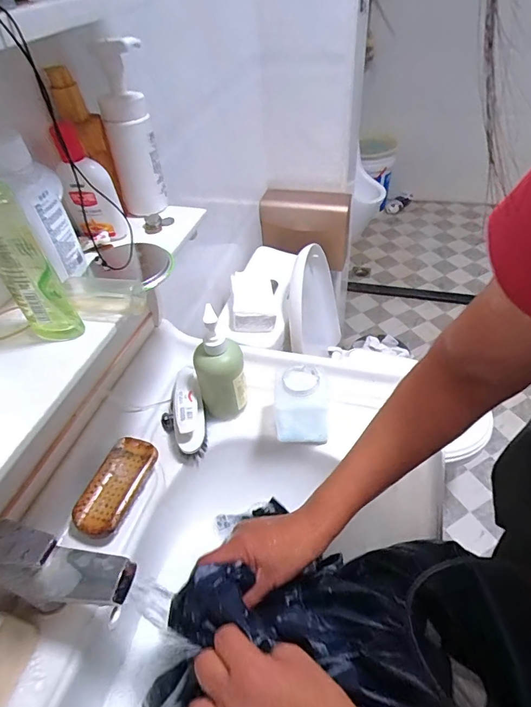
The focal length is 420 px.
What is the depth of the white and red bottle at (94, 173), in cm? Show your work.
Edges: (67, 122), (110, 240)
Physical size: about 12.9 cm
Size in pixels = sqrt((110 - 67)^2 + (240 - 122)^2) = 126 px
Distance from the camera = focal length * physical size / size in pixels = 420 * 12.9 / 126 = 43.0 cm
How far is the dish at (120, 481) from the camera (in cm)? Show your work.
Edges: (145, 441), (83, 536)
Physical size: about 14.4 cm
Size in pixels = sqrt((145 - 83)^2 + (536 - 441)^2) = 113 px
Distance from the camera = focal length * physical size / size in pixels = 420 * 14.4 / 113 = 53.5 cm
